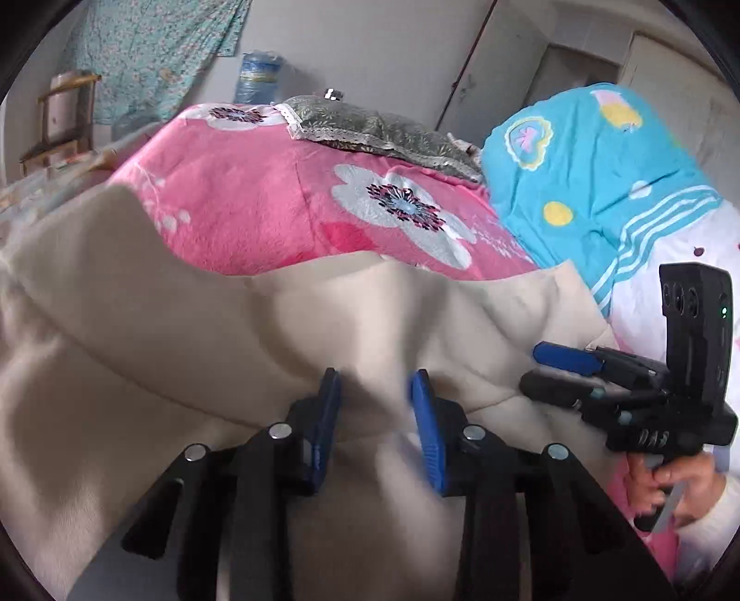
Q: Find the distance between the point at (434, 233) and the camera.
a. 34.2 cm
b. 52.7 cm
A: a. 34.2 cm
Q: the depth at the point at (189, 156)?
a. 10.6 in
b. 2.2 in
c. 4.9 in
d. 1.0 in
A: a. 10.6 in
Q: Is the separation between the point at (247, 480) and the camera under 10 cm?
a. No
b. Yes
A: b. Yes
